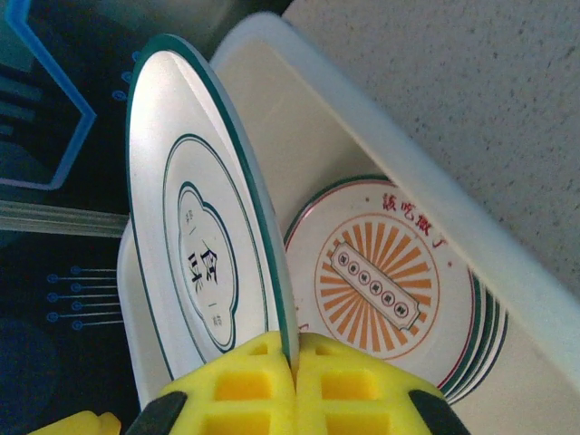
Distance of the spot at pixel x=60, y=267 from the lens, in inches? 27 inches.
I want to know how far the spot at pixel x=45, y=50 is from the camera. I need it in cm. 43 centimeters.
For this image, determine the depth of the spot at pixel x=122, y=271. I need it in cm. 28 centimeters.
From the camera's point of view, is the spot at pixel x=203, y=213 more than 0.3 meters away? Nope.
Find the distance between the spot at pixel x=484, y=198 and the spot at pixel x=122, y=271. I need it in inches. 11 inches.
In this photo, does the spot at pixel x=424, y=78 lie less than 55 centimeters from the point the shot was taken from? Yep.
